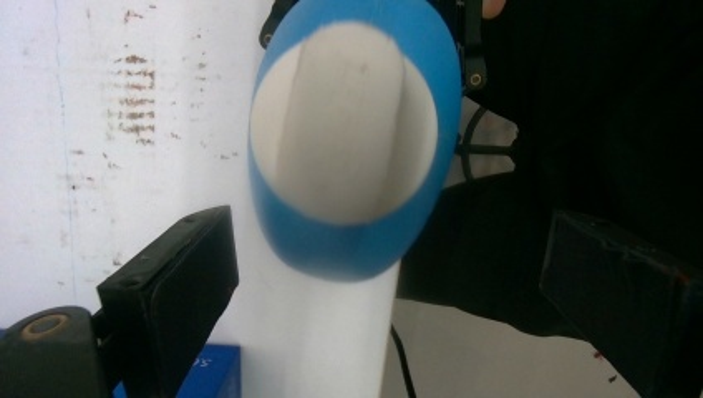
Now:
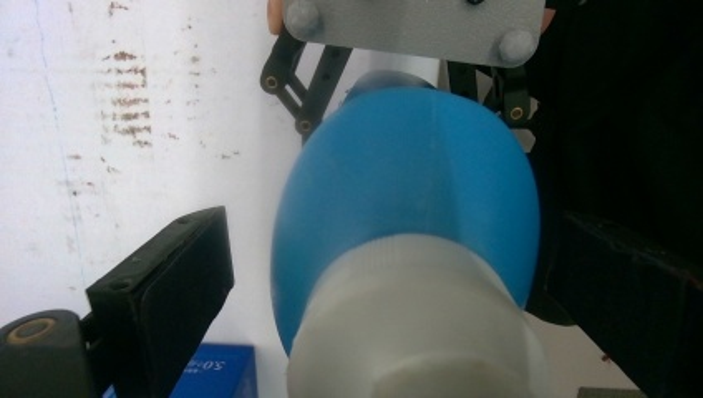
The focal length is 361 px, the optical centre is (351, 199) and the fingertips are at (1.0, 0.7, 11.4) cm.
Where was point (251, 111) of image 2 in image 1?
[250, 116]
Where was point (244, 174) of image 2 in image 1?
[241, 175]
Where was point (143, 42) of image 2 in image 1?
[154, 47]
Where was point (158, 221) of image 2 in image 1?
[154, 217]
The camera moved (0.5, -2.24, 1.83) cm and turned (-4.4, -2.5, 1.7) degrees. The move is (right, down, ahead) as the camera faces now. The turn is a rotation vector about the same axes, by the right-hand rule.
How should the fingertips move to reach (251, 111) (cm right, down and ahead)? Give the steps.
In image 1: (250, 116)
Lens distortion: small
Corrected for the turn = (250, 116) rotated by (4.4, 2.5, -1.7) degrees = (262, 90)
Disparity in y = 90 - 111 = -21 px
Pixels from centre = 90 - 199 = -109 px
Depth = (focal length · move down - pixels from centre · move ahead) / disparity = (361 · (-2.24) - (-109) · 1.83) / (-21) = (-808.64 - (-199.47)) / (-21) = -609.17 / (-21) = 29.0 cm
Right of the camera = (x - centre x) · depth / focal length = (251 - 351) · 29.0 / 361 = -8.0 cm
Down from the camera = (y - centre y) · depth / focal length = (111 - 199) · 29.0 / 361 = -7.1 cm
From the fingertips = (right, down, depth) - fingertips = (-8.0, -7.1, 29.0) - (1.0, 0.7, 11.4) = (-9.0, -7.8, 17.6) cm
Between the fingers? no
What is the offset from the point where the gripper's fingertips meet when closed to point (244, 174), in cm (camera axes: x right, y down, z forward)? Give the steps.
In image 1: (241, 175)
Lens distortion: small
Corrected for the turn = (241, 175) rotated by (4.4, 2.5, -1.7) degrees = (256, 150)
Disparity in y = 150 - 174 = -24 px
Pixels from centre = 150 - 199 = -49 px
Depth = (focal length · move down - pixels from centre · move ahead) / disparity = (361 · (-2.24) - (-49) · 1.83) / (-24) = (-808.64 - (-89.67)) / (-24) = -718.97 / (-24) = 30.0 cm
Right of the camera = (x - centre x) · depth / focal length = (244 - 351) · 30.0 / 361 = -8.9 cm
Down from the camera = (y - centre y) · depth / focal length = (174 - 199) · 30.0 / 361 = -2.1 cm
From the fingertips = (right, down, depth) - fingertips = (-8.9, -2.1, 30.0) - (1.0, 0.7, 11.4) = (-9.9, -2.8, 18.6) cm
Between the fingers? no
